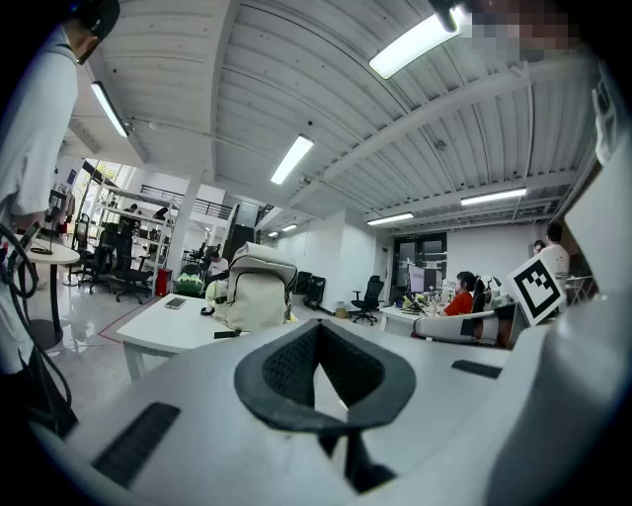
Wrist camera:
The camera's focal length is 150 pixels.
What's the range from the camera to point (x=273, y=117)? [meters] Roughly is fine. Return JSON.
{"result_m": 1.50}
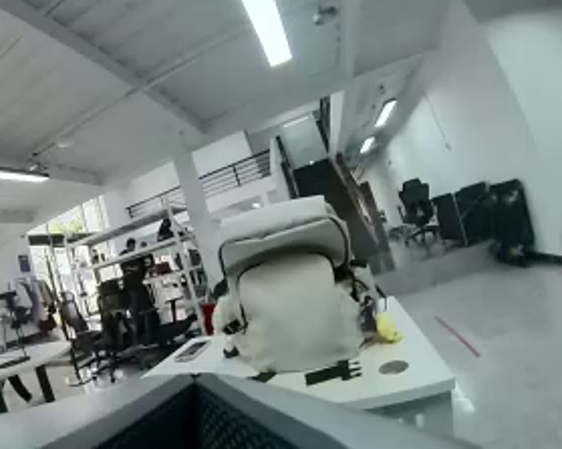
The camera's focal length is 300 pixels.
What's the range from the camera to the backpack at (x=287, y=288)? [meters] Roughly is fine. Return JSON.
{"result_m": 0.68}
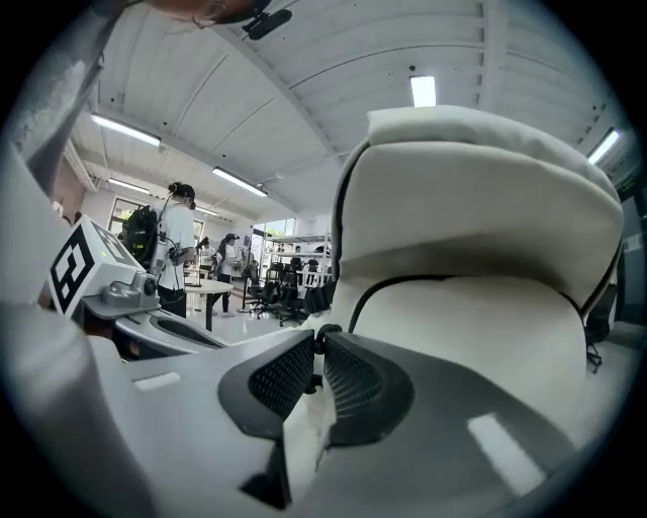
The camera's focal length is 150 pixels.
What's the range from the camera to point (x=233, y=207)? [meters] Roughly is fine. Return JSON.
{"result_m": 4.00}
